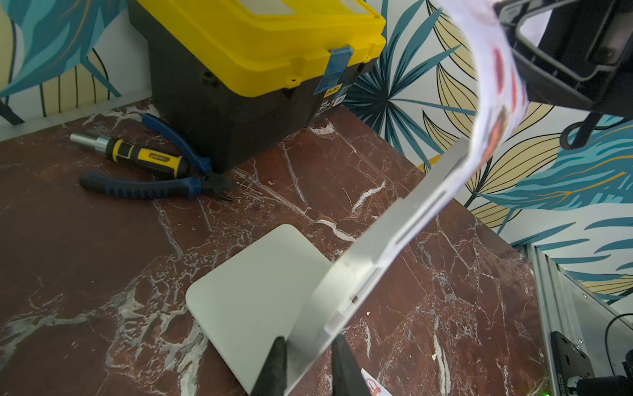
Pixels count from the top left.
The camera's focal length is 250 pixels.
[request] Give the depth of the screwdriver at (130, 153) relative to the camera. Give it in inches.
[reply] Approx. 10.8 in
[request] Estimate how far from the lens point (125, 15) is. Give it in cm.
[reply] Approx. 30.7 cm
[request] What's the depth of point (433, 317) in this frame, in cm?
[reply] Approx. 36.4 cm
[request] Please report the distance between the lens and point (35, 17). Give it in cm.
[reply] Approx. 24.3 cm
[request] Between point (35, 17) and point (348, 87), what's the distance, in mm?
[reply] Approx. 431 mm
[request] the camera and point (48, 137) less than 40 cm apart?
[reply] Yes
